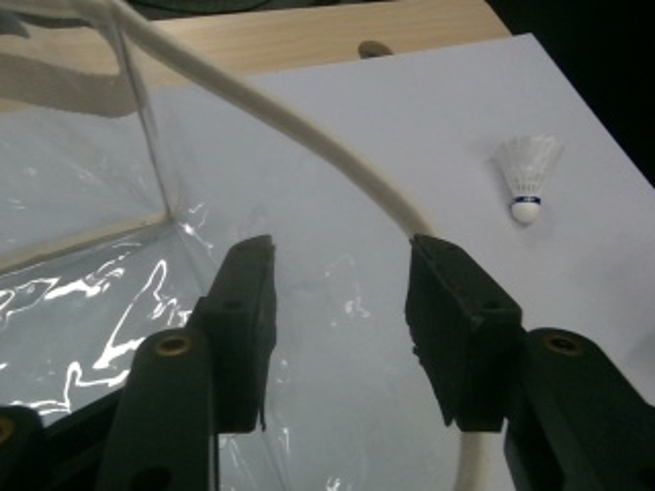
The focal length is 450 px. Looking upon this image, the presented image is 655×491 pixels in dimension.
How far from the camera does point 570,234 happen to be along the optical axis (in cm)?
48.0

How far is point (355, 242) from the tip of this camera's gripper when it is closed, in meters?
0.269

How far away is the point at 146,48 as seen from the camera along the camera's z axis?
14.3 cm

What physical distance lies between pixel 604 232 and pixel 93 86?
0.516 m

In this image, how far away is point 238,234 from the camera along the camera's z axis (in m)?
0.345

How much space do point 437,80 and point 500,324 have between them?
0.487 metres

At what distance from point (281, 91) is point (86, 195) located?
0.202m

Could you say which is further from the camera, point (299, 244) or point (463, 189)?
point (463, 189)

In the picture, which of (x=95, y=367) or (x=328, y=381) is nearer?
(x=95, y=367)

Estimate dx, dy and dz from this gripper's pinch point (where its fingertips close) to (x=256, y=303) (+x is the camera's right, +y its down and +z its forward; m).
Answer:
(-0.015, 0.003, -0.036)

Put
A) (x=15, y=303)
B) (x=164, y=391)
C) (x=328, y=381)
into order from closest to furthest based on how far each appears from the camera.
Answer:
(x=164, y=391) → (x=15, y=303) → (x=328, y=381)

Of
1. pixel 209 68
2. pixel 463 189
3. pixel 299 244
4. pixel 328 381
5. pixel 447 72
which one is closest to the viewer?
pixel 209 68

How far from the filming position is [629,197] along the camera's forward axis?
541 millimetres

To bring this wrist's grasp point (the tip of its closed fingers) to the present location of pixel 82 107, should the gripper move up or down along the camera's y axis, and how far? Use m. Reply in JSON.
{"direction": "up", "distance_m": 0.066}

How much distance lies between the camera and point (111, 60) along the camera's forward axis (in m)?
0.163

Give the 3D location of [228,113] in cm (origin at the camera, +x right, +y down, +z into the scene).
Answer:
(-8.8, -11.7, 38.8)

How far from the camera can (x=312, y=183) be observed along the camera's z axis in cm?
39.0

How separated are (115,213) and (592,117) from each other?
57.6cm

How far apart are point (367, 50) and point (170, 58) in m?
0.431

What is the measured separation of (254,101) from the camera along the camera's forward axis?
143 millimetres

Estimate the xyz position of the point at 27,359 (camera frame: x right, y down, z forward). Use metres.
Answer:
(-0.185, 0.070, 0.261)

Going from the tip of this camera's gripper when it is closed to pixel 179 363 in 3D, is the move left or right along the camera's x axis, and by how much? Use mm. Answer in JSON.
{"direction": "left", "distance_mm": 25}

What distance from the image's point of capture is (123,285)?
29.8cm

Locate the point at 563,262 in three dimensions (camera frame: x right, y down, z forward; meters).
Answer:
(0.236, 0.017, 0.460)

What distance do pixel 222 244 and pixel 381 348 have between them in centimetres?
14.8

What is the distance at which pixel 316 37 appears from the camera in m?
0.502

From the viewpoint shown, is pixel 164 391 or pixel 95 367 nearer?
pixel 164 391
